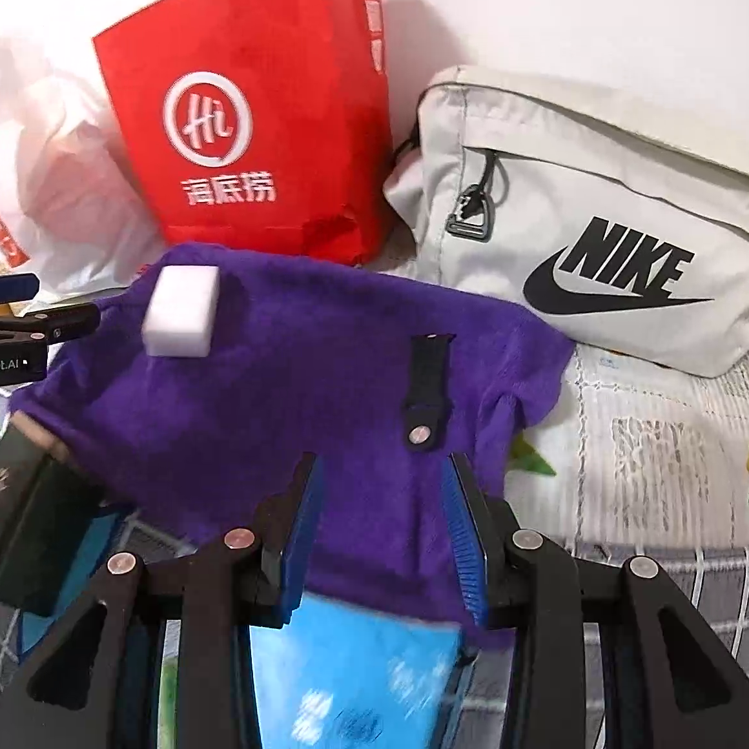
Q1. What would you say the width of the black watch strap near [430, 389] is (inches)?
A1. 1.0

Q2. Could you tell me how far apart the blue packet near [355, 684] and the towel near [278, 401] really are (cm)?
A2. 18.6

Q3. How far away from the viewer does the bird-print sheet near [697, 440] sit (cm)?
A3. 21.6

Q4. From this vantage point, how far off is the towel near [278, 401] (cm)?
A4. 26.0

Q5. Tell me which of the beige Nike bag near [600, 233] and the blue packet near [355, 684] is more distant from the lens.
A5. beige Nike bag

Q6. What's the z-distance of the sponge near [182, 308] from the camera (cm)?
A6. 27.8

